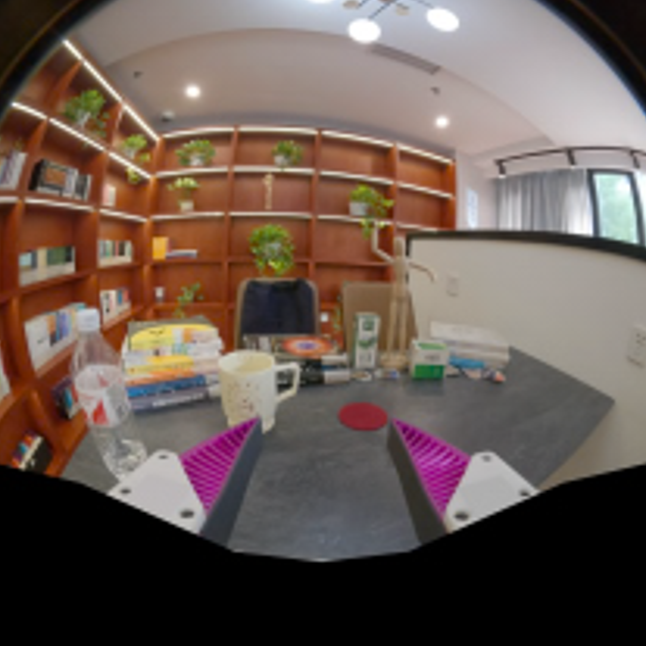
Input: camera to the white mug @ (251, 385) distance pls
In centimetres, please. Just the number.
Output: 36.1
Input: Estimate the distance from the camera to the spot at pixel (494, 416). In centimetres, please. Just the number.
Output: 43.0
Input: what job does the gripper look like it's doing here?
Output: Probably a tabletop pick-and-place with the mug and the red coaster, though nothing is gripped yet.
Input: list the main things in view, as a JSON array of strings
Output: ["mug", "plastic bottle", "red round coaster", "books", "green and white boxes", "chair", "desk", "bookshelves", "potted plants", "ceiling lights", "curtain", "window", "gripper fingers"]
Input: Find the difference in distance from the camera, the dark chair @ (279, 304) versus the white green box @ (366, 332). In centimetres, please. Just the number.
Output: 54.0
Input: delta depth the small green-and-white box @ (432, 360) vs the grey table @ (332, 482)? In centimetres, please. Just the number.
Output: 29.1
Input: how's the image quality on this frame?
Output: Well lit but low-res and soft, with fisheye distortion
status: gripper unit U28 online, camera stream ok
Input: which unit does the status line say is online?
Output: The status line says unit U28 is online.
